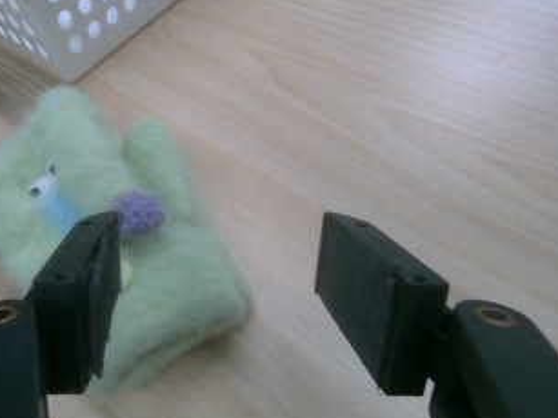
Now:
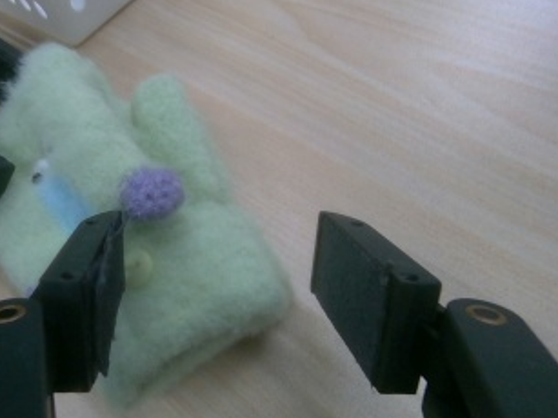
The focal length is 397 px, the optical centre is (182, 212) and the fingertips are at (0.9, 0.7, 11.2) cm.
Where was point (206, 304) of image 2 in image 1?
[176, 308]
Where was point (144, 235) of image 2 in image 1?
[127, 247]
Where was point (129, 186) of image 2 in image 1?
[121, 203]
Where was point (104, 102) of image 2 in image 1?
[108, 137]
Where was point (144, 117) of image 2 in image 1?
[133, 153]
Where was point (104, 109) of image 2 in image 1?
[107, 142]
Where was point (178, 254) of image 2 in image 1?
[155, 265]
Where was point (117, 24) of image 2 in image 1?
[109, 64]
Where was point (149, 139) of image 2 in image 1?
[137, 170]
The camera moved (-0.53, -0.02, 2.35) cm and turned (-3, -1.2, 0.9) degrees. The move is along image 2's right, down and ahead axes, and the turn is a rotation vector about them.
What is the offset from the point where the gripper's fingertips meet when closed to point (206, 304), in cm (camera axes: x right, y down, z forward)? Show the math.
Match in image 1: (176, 308)
Lens distortion: small
Without the rotation = (176, 308) rotated by (3, 1.2, -0.9) degrees = (186, 286)
Shift in x = 186 - 206 = -20 px
Pixels from centre = 186 - 182 = 4 px
Depth = (focal length · move right - pixels from centre · move ahead) / shift = (397 · (-0.53) - 4 · 2.35) / (-20) = (-210.41 - 9.4) / (-20) = -219.81 / (-20) = 11.0 cm
Right of the camera = (x - centre x) · depth / focal length = (206 - 182) · 11.0 / 397 = 0.7 cm
Down from the camera = (y - centre y) · depth / focal length = (304 - 212) · 11.0 / 397 = 2.5 cm
Offset = (right, down, depth) - fingertips = (0.7, 2.5, 11.0) - (0.9, 0.7, 11.2) = (-0.2, 1.8, -0.2) cm
Between the fingers? maybe
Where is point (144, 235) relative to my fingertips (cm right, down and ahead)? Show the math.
Match in image 1: (127, 247)
Lens distortion: small
Without the rotation = (127, 247) rotated by (3, 1.2, -0.9) degrees = (136, 227)
Shift in x = 136 - 144 = -8 px, too small to triangulate
Estimated depth ≈ 10.3 cm
Right of the camera = (x - centre x) · depth / focal length = (144 - 182) · 10.3 / 397 = -1.0 cm
Down from the camera = (y - centre y) · depth / focal length = (235 - 212) · 10.3 / 397 = 0.6 cm
Offset = (right, down, depth) - fingertips = (-1.0, 0.6, 10.3) - (0.9, 0.7, 11.2) = (-1.9, -0.1, -0.9) cm
Between the fingers? yes
